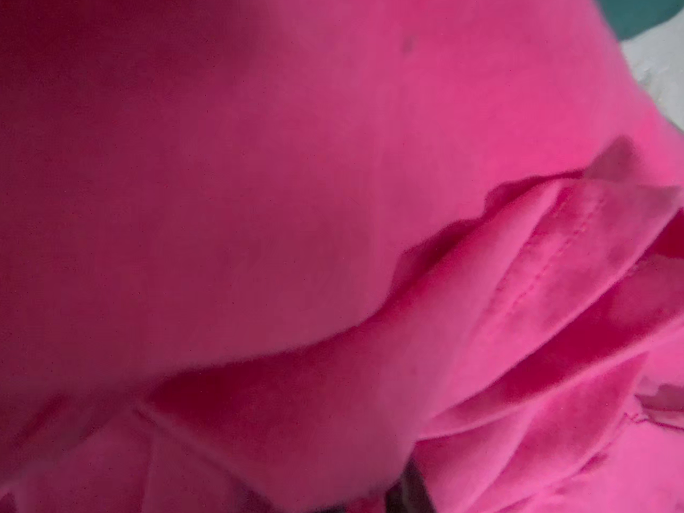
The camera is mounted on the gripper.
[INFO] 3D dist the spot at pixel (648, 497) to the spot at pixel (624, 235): 13.8 cm
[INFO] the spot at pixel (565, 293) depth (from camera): 9.0 cm
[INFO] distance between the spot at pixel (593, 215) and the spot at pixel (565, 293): 2.1 cm
